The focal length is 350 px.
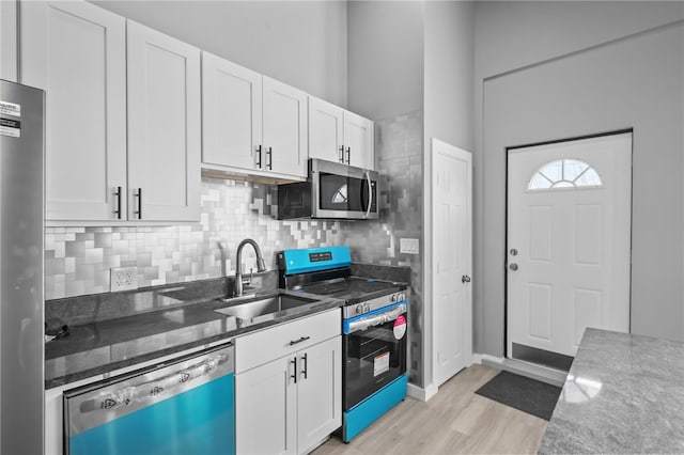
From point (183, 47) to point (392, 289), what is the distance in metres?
1.98

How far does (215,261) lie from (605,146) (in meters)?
3.13

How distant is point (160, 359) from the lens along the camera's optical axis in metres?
1.33

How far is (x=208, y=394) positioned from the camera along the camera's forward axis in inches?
58.0

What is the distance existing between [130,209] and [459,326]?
2812 millimetres

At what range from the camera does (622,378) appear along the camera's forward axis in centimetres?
107

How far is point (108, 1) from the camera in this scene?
183cm

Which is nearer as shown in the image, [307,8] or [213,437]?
[213,437]

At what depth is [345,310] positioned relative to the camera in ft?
7.17

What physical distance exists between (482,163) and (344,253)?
1.66 m

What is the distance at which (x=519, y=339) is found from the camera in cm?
331

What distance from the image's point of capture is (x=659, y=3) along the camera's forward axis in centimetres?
254

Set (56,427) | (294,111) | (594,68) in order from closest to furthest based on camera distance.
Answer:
(56,427), (294,111), (594,68)

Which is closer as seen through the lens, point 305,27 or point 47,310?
point 47,310

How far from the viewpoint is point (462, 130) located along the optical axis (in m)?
3.31

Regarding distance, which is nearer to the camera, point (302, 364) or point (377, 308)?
point (302, 364)

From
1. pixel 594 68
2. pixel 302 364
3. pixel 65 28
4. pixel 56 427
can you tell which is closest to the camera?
pixel 56 427

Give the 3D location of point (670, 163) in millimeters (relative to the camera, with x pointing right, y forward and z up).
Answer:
(2355, 2496, 456)

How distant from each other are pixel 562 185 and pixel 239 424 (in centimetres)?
309

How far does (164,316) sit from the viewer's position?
180 centimetres

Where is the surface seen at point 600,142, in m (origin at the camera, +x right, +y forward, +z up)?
(2.11, 2.84, 0.69)

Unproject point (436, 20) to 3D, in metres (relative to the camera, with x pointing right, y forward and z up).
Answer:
(0.79, 2.91, 1.73)

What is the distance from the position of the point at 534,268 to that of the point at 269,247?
7.91 feet
